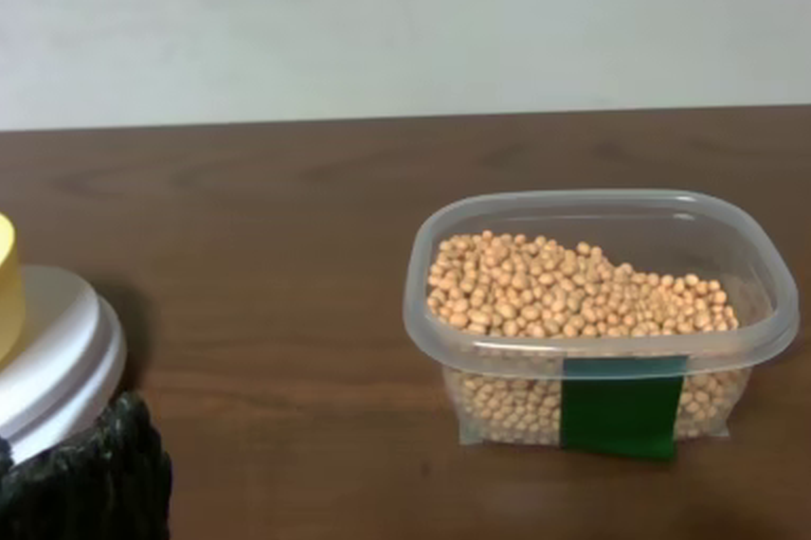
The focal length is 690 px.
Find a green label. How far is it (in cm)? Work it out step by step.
Location: (619, 411)
Opposite edges: (563, 398), (677, 409)
Size in the image = √((677 − 563)² + (409 − 398)²) = 115 px
Physical size ≈ 4.5 cm
Distance from the camera = focal length × physical size / size in the image = 690 × 4.5 / 115 = 27.0 cm
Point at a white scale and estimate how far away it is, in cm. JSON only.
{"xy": [41, 397], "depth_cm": 28.4}
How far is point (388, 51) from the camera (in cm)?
57.5
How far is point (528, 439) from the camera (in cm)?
28.7
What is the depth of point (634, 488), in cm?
28.1
